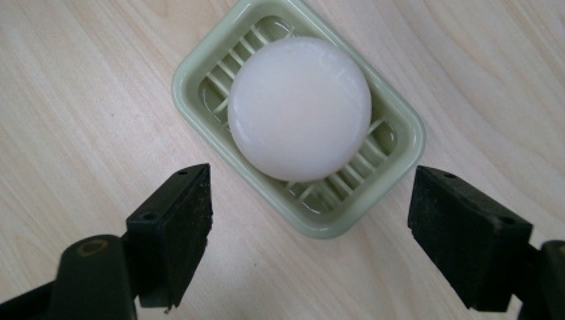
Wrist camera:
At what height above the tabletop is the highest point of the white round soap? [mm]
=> 54 millimetres.
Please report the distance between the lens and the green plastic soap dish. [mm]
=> 163 millimetres.
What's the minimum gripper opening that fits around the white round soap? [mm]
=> 62 millimetres.
